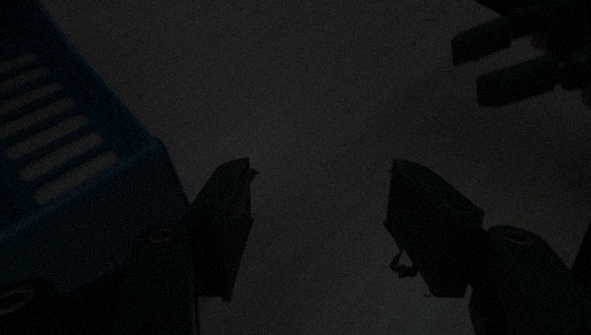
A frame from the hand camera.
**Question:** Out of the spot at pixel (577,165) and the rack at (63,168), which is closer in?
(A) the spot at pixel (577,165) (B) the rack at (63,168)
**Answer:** (B) the rack at (63,168)

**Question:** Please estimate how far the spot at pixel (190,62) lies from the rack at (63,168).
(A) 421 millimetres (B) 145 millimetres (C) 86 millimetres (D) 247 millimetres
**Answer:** (B) 145 millimetres

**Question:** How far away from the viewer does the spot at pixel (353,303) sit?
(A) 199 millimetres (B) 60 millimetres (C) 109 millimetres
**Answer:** (A) 199 millimetres

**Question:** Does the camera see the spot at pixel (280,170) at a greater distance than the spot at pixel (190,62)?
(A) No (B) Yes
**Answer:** (A) No

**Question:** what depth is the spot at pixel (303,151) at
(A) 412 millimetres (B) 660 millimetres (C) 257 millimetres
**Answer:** (C) 257 millimetres

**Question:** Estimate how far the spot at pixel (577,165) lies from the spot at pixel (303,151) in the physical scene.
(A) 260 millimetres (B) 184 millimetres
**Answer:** (A) 260 millimetres

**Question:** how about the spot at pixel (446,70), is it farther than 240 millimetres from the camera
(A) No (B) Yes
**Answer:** (B) Yes

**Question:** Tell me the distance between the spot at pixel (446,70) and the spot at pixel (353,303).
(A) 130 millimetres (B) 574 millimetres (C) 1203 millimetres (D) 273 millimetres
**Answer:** (D) 273 millimetres

